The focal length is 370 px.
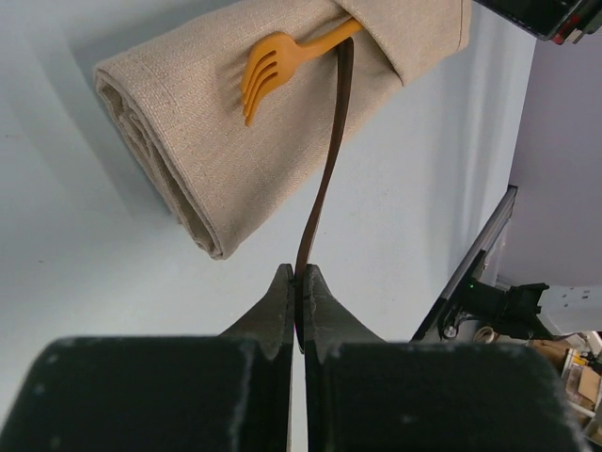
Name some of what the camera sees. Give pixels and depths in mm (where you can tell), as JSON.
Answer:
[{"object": "brown utensil", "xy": [324, 180]}, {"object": "napkin case", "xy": [189, 141], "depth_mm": 127}, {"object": "orange fork", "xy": [268, 71], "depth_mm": 155}]

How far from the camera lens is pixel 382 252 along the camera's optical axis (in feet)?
1.185

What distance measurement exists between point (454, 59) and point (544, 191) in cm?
57.9

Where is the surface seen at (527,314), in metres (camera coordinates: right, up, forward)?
(0.354, -0.136, 0.578)

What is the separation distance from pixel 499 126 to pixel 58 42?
0.594 m

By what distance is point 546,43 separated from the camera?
63.2 centimetres

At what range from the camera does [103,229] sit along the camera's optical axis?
0.144m

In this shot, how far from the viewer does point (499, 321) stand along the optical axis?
2.035ft

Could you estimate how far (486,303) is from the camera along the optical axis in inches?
25.06

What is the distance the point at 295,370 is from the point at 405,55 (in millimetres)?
212

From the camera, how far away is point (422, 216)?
1.373ft

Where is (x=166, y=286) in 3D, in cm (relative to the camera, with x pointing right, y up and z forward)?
(-6.6, -2.8, 17.6)

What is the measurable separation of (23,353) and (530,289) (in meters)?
0.679

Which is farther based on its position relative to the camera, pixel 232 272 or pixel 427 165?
pixel 427 165

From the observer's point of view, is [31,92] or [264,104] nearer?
[31,92]

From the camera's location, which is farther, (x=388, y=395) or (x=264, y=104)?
(x=264, y=104)

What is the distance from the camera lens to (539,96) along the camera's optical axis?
0.686 meters

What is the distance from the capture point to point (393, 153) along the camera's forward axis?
316mm
